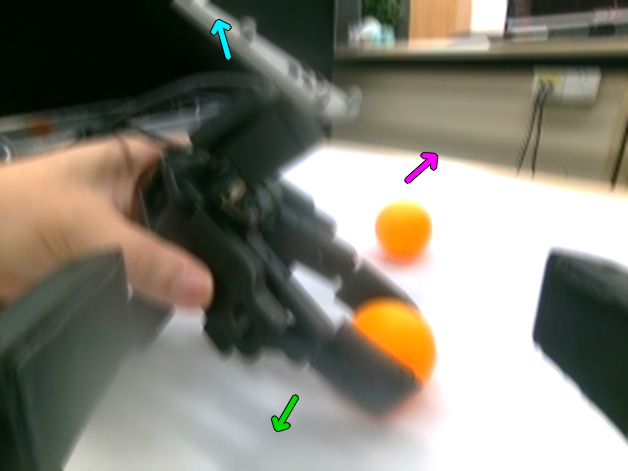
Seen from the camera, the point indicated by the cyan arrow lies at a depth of 5.7 inches.
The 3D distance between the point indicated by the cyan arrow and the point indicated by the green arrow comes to 6.3 inches.
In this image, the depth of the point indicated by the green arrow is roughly 7.0 inches.
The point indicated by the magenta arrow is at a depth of 68.7 inches.
